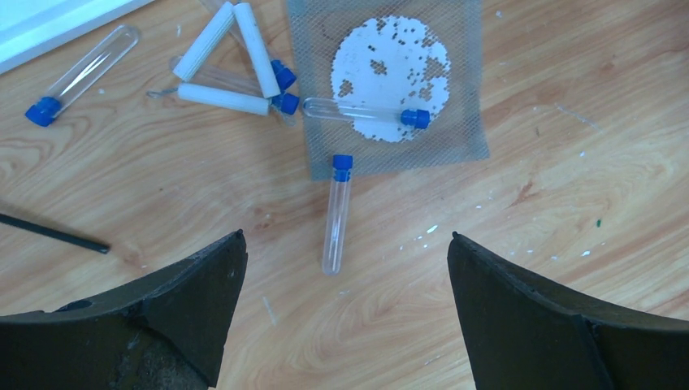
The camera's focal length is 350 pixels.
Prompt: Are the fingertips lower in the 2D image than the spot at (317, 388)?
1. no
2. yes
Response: 1

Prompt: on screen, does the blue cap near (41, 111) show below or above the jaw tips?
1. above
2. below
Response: 1

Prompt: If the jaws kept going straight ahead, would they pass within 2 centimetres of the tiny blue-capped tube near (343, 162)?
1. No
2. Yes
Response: 1

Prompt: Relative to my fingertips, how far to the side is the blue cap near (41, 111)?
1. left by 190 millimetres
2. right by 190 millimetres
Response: 1

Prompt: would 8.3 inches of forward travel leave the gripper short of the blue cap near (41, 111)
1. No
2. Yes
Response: 1

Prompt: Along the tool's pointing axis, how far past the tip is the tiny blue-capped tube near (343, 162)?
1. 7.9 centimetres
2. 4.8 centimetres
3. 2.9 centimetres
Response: 1

